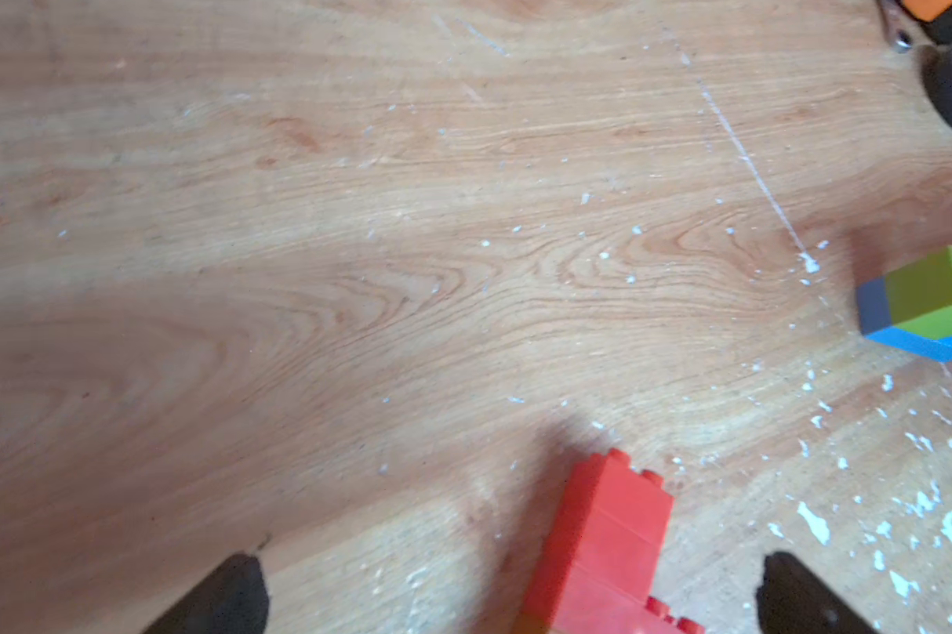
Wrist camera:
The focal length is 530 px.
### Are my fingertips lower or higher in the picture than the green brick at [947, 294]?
Lower

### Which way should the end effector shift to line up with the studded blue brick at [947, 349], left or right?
right

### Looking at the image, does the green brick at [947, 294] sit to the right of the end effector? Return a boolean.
True

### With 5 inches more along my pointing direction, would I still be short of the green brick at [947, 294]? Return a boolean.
True

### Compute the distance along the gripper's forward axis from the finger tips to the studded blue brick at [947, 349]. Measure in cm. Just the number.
19.5

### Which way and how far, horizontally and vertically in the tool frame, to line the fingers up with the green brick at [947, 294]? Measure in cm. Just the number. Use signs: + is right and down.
22.6, 4.0

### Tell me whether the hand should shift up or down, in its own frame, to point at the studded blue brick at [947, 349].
down

